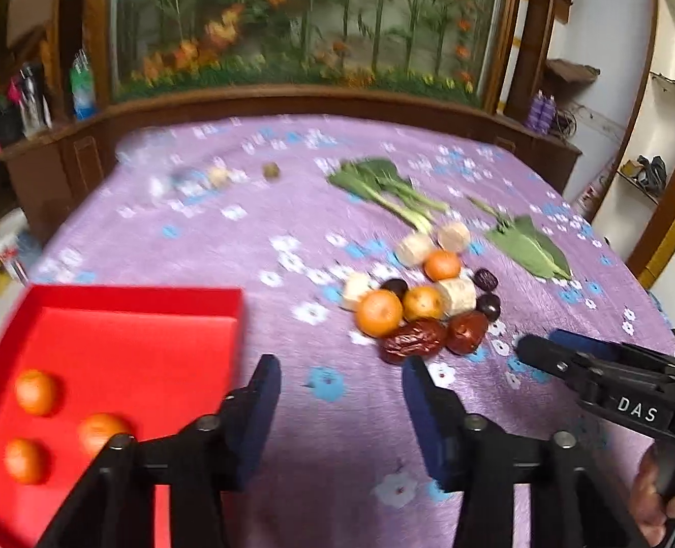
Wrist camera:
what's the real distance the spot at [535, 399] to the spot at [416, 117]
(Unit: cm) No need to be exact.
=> 133 centimeters
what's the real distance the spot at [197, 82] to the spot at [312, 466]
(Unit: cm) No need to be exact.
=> 138 centimeters
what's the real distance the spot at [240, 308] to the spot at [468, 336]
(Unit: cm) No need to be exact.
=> 17 centimeters
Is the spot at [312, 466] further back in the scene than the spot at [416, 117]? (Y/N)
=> N
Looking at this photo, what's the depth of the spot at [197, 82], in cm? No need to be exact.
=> 103 centimeters
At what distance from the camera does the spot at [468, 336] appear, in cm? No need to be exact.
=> 22 centimeters
